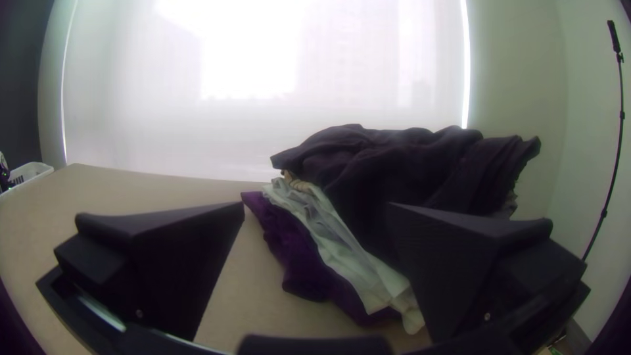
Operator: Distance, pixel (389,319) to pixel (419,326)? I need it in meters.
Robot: 0.035 m
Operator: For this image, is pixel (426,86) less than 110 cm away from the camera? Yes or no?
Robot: yes
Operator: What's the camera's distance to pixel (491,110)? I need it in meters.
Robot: 0.556 m
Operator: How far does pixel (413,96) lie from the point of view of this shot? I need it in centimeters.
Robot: 65.4 cm
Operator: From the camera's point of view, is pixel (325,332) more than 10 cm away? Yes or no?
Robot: yes
